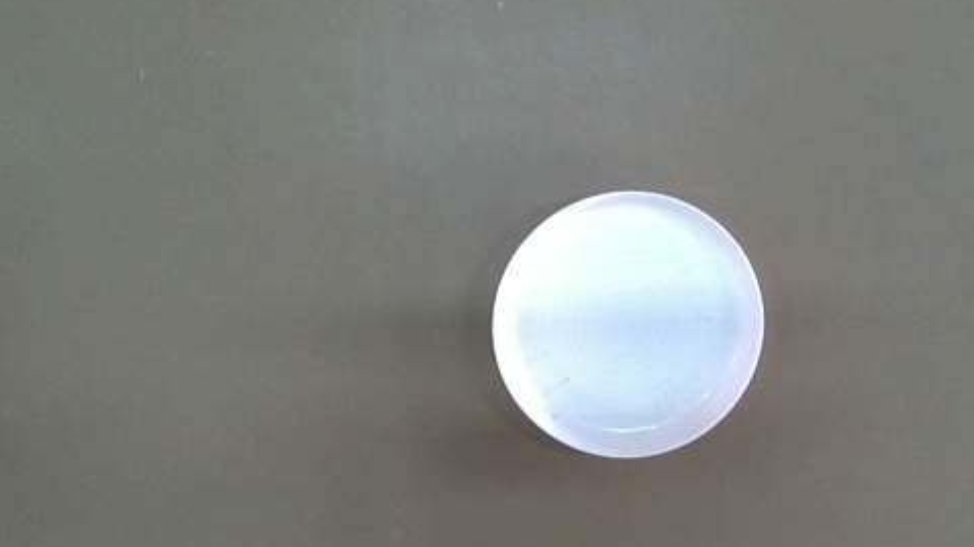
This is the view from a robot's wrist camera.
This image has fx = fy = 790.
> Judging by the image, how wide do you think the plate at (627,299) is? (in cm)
About 18.4 centimeters, judging by the image.
